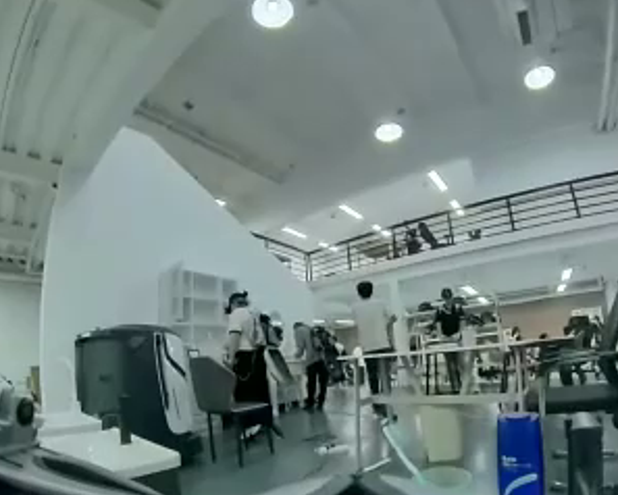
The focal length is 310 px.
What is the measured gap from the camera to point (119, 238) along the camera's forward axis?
9.403ft

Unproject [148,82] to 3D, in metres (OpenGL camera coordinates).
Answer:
(-0.917, 0.957, -1.713)

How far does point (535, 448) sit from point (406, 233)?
6322 millimetres

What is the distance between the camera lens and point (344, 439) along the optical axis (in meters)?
2.26

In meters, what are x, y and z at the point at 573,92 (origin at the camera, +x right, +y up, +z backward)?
(4.475, 3.051, -4.332)

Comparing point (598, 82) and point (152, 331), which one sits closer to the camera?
point (152, 331)

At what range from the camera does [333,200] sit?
768.7 centimetres

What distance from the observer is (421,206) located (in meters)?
7.48

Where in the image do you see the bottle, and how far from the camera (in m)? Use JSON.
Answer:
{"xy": [519, 458], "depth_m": 0.242}

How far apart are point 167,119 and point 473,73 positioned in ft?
17.22

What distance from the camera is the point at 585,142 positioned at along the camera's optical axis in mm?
4469

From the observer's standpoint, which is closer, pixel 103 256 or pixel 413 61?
pixel 103 256

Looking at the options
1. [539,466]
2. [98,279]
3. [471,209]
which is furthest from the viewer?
[471,209]

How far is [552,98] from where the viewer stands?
459.0 centimetres

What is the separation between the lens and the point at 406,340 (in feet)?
18.30

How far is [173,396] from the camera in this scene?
2049 mm

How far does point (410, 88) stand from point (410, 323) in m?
4.33

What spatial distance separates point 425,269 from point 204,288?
12.451ft
